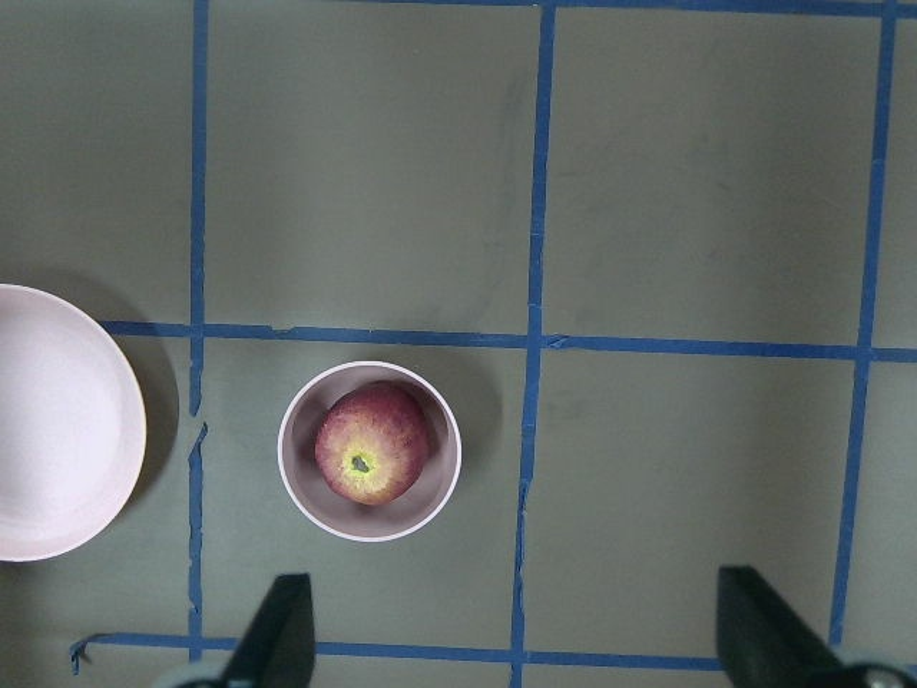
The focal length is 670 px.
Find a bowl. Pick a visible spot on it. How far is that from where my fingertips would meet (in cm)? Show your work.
Where the fingertips would meet: pixel (511, 586), depth ≈ 16.0 cm
Bowl: pixel (348, 519), depth ≈ 45.0 cm
Forward = object depth − fingertip depth = 45.0 − 16.0 = 29.0 cm
Right of the fingertips ≈ -8.8 cm
Down from the fingertips ≈ 5.9 cm
Total distance = √(forward² + right² + down²) = √(29.0² + (-8.8)² + 5.9²) = 30.9 cm
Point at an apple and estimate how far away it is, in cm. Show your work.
Pixel: (374, 436)
Edge pixels: (323, 473), (422, 417)
Size in pixels = √((422 − 323)² + (473 − 417)²) = 114 px
Physical size ≈ 7.3 cm
Distance from the camera = focal length × physical size / size in pixels = 670 × 7.3 / 114 = 42.9 cm
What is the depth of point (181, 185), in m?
0.472
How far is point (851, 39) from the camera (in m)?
0.455
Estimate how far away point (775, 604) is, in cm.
12.7
